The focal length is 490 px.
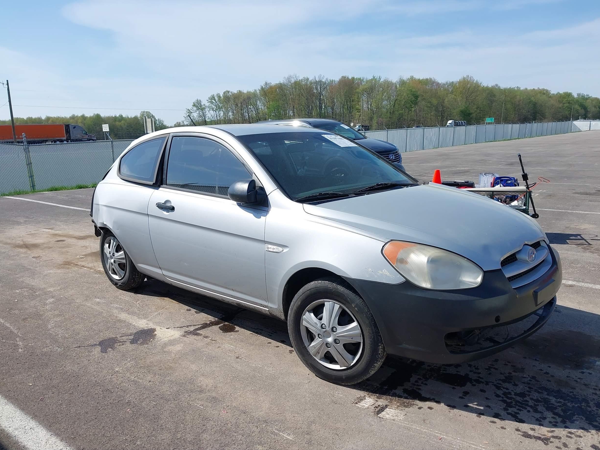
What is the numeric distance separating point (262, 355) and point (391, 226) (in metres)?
1.46

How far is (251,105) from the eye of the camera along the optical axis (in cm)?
6857

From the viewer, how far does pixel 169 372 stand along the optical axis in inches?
136

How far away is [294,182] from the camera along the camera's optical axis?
3682 millimetres

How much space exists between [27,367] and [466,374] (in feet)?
10.4

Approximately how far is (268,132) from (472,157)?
23.1 metres

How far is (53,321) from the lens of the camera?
4.46 m

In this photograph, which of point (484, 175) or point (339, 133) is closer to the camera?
point (484, 175)

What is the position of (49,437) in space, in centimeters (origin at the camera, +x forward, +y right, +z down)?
(276, -142, 120)

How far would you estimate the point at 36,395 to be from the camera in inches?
126

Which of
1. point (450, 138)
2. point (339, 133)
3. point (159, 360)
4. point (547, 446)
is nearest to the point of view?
point (547, 446)

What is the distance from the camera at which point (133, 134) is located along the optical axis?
6164cm

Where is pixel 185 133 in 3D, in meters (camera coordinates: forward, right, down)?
(4.43, -1.04, -0.83)

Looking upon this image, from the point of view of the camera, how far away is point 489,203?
384cm

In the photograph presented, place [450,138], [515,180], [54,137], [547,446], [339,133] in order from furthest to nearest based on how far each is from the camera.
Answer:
1. [54,137]
2. [450,138]
3. [339,133]
4. [515,180]
5. [547,446]

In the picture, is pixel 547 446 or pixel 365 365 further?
pixel 365 365

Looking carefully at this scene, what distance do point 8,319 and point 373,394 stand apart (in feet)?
11.4

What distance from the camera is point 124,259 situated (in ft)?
16.5

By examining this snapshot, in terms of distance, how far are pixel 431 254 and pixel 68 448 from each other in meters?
2.30

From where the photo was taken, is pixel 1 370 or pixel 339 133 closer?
pixel 1 370

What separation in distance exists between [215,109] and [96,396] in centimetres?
4092

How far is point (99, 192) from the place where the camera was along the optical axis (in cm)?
518

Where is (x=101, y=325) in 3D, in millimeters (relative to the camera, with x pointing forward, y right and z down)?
(4331, -1756, 893)
